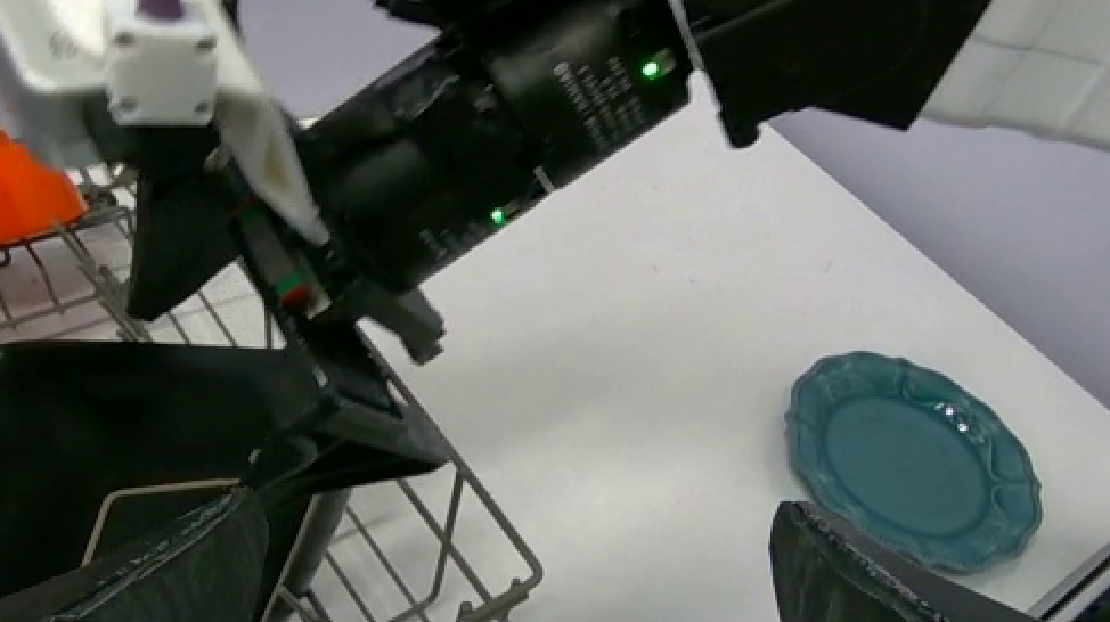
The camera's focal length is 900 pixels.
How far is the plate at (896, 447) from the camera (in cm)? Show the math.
Real size ≈ 20.0 cm
Edge pixels: (796, 387), (1033, 533)
Size in pixels = √((1033 − 796)² + (533 − 387)²) = 278 px
Distance = focal length × real size / size in pixels = 900 × 20.0 / 278 = 64.7 cm
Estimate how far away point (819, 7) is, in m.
0.217
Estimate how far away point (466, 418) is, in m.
0.639
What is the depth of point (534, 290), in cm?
73.9
